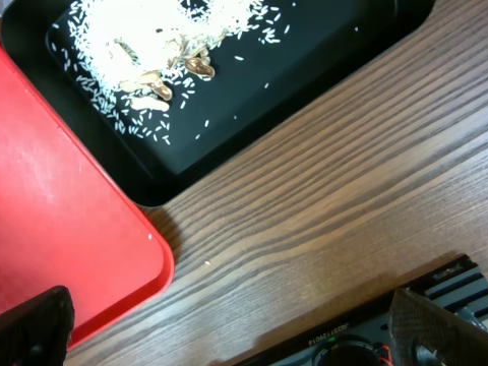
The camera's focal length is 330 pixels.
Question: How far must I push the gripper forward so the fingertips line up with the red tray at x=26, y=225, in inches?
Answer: 8.7 in

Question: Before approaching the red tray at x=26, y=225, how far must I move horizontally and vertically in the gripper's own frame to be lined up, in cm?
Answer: left: 21.6 cm / down: 11.3 cm

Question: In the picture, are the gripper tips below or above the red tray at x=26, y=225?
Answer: below

